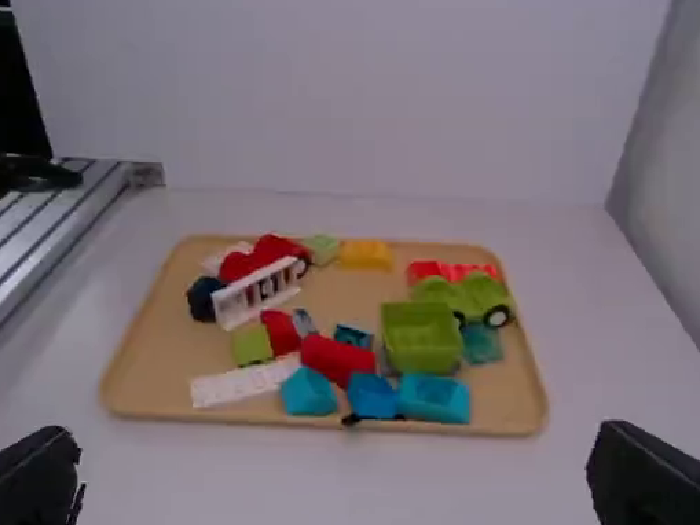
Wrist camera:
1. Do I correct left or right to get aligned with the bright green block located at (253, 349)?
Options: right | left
left
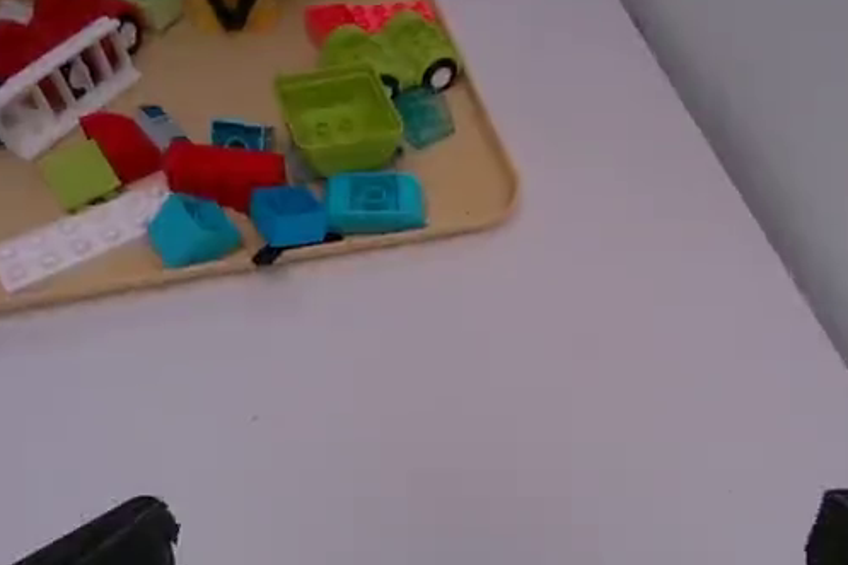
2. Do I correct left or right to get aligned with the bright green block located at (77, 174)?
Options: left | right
left
